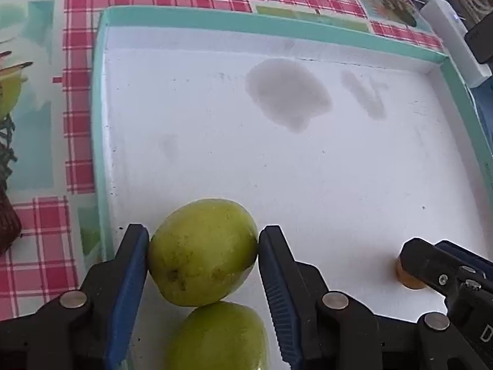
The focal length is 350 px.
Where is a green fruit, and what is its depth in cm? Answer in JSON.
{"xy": [203, 253], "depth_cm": 10.7}
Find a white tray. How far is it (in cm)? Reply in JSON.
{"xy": [307, 173], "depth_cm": 18.3}
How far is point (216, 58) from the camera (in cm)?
19.7
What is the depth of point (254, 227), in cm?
12.4
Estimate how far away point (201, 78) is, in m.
0.188
